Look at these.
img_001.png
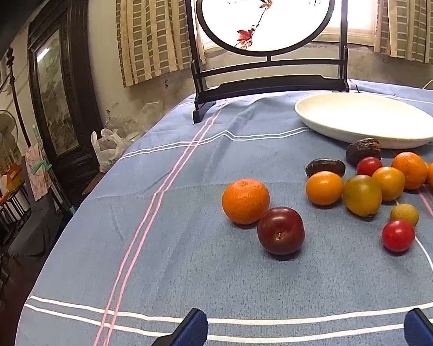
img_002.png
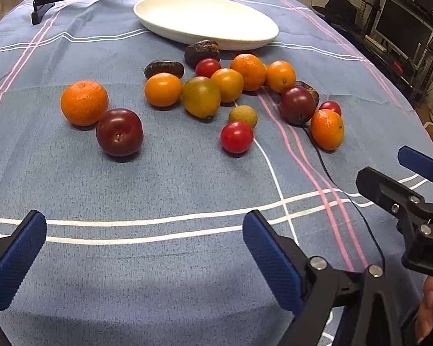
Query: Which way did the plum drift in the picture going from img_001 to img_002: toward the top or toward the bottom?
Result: toward the top
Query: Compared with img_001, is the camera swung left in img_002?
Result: no
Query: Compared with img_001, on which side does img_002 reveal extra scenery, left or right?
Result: right
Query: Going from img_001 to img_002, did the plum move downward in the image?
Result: no
